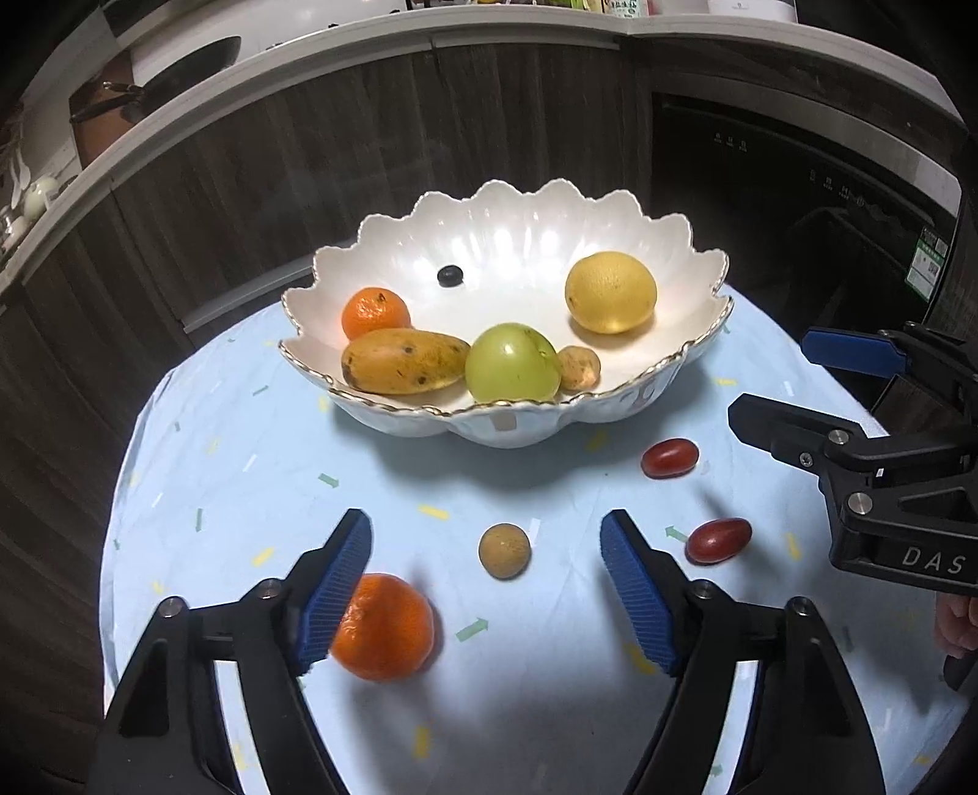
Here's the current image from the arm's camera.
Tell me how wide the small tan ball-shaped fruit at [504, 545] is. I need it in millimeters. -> 22 mm
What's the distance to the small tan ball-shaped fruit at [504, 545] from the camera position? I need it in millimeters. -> 147 mm
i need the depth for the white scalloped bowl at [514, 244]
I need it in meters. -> 0.310 m
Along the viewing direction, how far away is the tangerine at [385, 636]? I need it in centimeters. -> 11.4 cm
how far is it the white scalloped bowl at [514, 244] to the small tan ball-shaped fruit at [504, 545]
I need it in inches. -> 10.4 in
